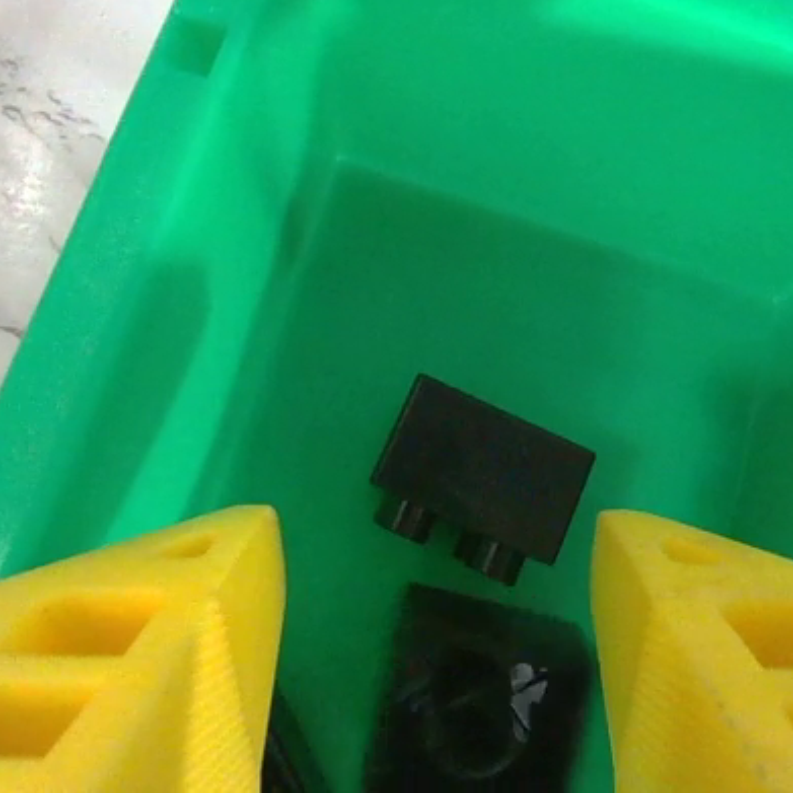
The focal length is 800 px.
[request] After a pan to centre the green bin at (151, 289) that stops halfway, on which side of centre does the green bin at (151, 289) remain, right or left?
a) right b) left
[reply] b
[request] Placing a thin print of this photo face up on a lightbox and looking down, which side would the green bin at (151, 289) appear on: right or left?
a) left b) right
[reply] a
